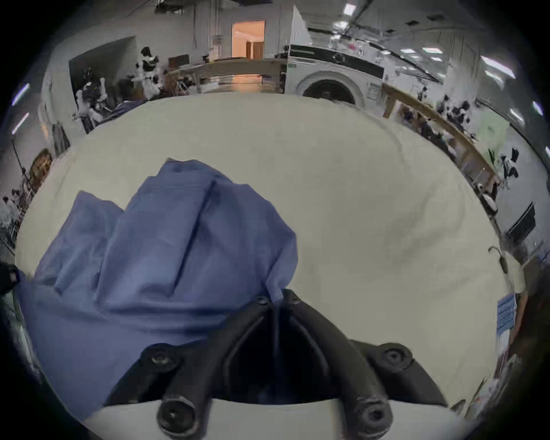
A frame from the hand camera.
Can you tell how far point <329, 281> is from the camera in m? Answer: I'd say 0.120 meters.
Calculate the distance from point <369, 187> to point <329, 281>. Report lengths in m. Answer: The distance is about 0.142 meters.
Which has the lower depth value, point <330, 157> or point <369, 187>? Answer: Point <369, 187> is the nearer one.
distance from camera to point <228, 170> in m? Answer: Depth: 0.188 meters.
